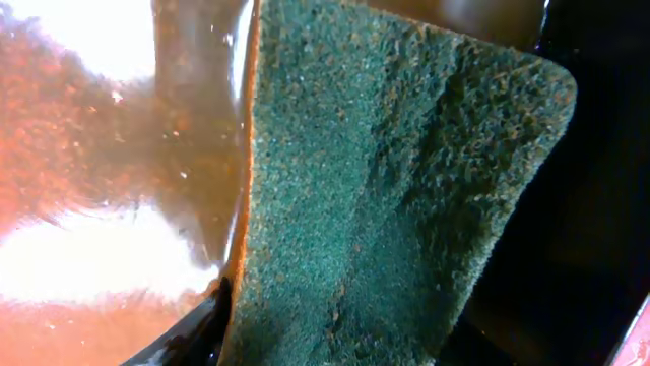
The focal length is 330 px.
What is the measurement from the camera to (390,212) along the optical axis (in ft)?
0.225

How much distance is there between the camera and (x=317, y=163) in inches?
2.51

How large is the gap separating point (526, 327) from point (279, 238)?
0.066m

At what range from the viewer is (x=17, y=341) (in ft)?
0.297

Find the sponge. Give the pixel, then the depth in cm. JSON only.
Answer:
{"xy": [386, 183], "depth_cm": 6.7}

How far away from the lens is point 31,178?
0.075 meters

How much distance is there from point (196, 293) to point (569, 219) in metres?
0.097

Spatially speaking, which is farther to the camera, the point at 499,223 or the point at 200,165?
the point at 200,165

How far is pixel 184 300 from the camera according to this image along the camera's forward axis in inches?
3.72

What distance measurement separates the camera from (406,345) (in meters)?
0.072

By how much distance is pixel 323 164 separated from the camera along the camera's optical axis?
6.4 cm

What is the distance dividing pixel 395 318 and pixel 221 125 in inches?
2.34

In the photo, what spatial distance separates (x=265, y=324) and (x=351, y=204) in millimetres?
33

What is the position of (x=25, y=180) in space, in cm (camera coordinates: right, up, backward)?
(-6.9, 0.1, -7.5)

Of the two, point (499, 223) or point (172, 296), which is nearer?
point (499, 223)

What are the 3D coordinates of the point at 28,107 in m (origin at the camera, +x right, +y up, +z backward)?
(-0.064, 0.016, -0.070)

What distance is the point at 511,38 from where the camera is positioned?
0.269 feet
